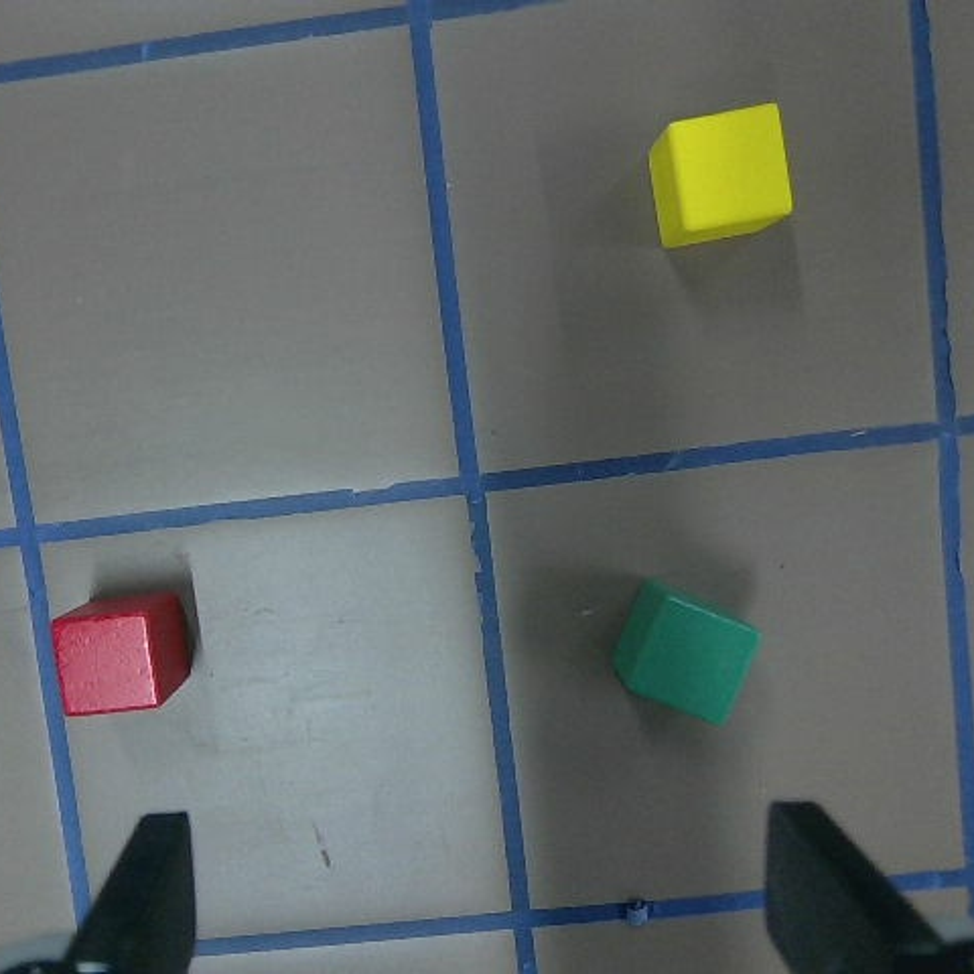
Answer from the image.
the red block @ (120, 648) broader than 5cm
True or false? Answer: True.
I'm wondering whether the yellow cube @ (721, 177) is less wide than 3cm. True or false? Answer: False.
Quick one: is the green cube @ (684, 654) under 4.4cm wide? True or false? Answer: False.
Depth to the green cube @ (684, 654), please. Measure in cm. Answer: 45cm.
